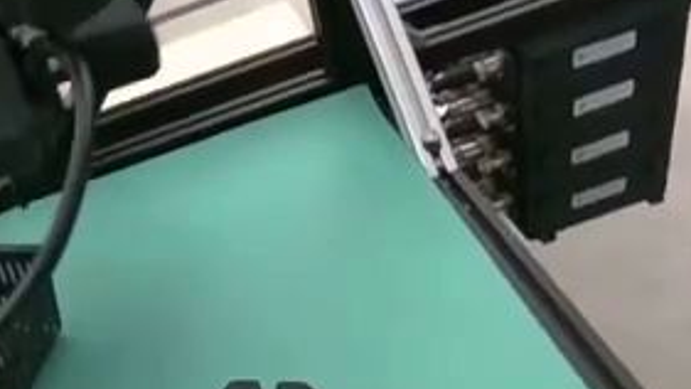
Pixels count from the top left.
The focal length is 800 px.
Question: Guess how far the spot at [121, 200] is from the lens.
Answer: Approx. 513 millimeters

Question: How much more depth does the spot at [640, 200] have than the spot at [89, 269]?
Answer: Approx. 227 millimeters

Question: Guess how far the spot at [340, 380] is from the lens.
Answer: Approx. 375 millimeters

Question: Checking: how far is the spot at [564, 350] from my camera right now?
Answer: Approx. 371 millimeters

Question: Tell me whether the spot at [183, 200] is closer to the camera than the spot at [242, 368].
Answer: Nope

